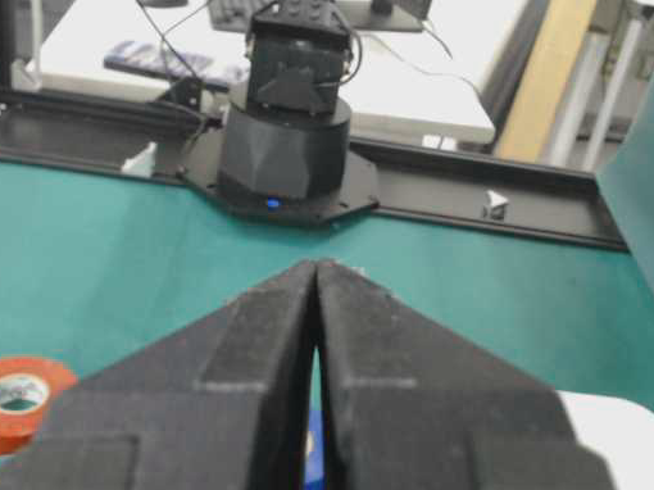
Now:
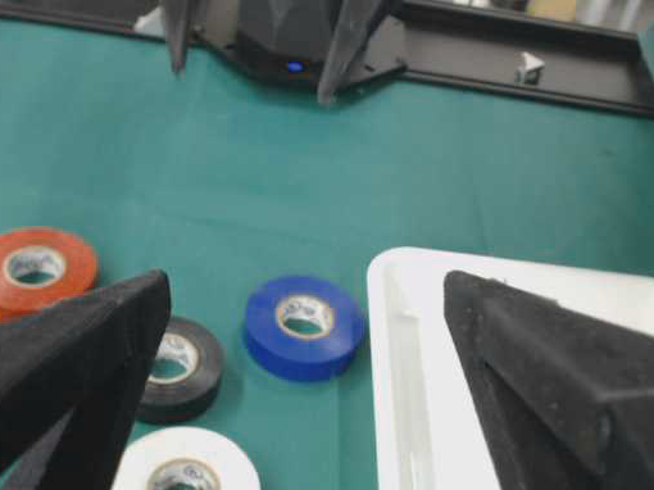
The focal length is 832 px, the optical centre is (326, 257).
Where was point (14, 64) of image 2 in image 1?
[6, 203]
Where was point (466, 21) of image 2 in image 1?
[434, 163]
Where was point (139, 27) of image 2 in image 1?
[126, 169]
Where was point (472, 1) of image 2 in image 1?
[441, 145]
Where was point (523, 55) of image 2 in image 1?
[489, 193]
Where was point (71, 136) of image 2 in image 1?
[58, 269]
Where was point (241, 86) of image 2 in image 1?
[223, 222]
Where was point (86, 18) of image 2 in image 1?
[76, 161]
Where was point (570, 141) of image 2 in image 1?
[536, 272]
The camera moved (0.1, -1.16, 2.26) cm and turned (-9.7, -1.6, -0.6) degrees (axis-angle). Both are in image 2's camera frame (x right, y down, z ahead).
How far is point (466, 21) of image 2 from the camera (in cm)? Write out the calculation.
In image 1: (434, 163)
Lens distortion: small
With the camera's turn undone = (434, 163) rotated by (9.7, 1.6, 0.6) degrees = (464, 17)
Parallax in y = 17 - 21 = -4 px, too small to triangulate
Depth by eye ~ 88.2 cm
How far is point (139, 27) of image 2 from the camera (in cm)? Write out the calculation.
In image 1: (126, 169)
Lens distortion: small
With the camera's turn undone = (126, 169) rotated by (9.7, 1.6, 0.6) degrees = (146, 22)
Parallax in x = 146 - 139 = 7 px, too small to triangulate
Depth by eye ~ 74.3 cm
